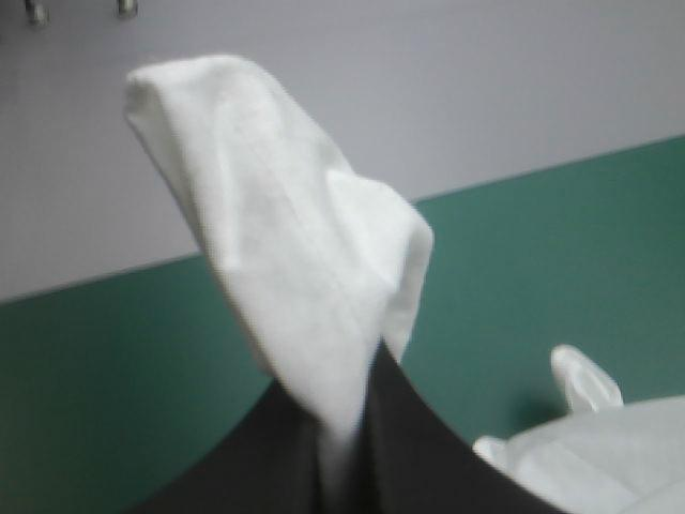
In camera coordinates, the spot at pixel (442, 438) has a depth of 8 cm.
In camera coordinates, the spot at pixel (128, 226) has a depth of 150 cm.
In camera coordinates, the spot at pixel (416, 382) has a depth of 55 cm.
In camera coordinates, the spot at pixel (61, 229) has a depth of 148 cm.
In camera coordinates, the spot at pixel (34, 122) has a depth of 174 cm.
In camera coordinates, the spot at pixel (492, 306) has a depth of 61 cm.
